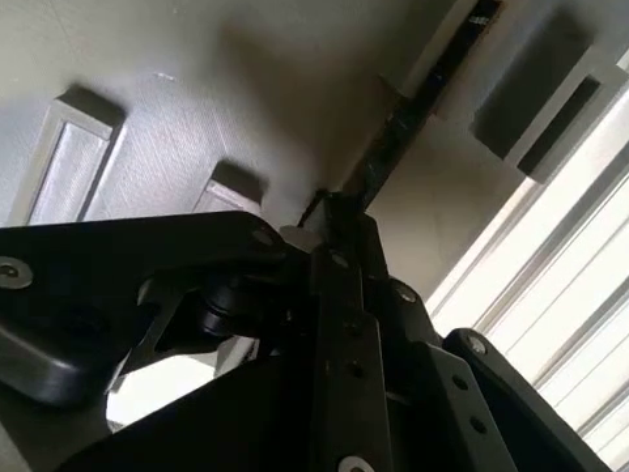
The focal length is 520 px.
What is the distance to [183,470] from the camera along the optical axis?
0.204 ft

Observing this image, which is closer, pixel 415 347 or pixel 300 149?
pixel 415 347

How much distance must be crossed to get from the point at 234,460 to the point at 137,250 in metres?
0.042

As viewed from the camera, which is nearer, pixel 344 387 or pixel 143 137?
pixel 344 387

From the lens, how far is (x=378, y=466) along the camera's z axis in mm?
66

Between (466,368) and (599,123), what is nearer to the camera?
(466,368)

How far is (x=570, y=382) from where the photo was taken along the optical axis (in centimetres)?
21.9

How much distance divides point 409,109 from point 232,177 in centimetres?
5.7

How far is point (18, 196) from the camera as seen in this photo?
0.155 m

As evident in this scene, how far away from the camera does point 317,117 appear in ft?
0.513

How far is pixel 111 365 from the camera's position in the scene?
6.9 cm

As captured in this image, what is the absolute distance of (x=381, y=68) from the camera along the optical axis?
15.1 cm

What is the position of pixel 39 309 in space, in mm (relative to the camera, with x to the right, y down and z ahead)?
(-37, 10, 70)

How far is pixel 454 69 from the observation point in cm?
13.1

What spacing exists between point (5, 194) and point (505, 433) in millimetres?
156

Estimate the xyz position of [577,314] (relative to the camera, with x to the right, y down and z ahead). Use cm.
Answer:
(10.5, 3.1, 20.3)

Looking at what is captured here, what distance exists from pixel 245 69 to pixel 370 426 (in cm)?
11.1

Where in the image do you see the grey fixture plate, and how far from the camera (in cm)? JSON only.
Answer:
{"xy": [166, 45], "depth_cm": 14.6}
